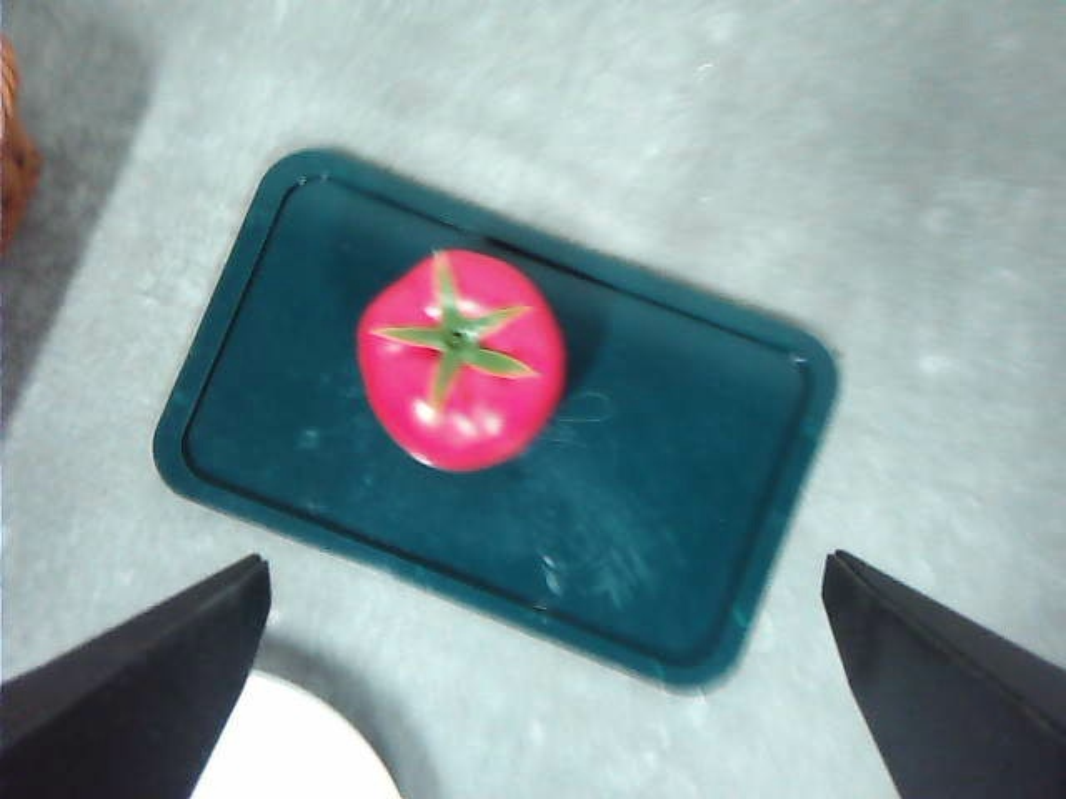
In a largest-first ranking, would it be wrong to place the dark tray at [623, 541] behind the tomato at [460, 350]? Answer: Yes.
If each had a box made to fit it snugly and you swapped their boxes, which would not fit in its new box, the tomato at [460, 350] or the dark tray at [623, 541]? Answer: The dark tray.
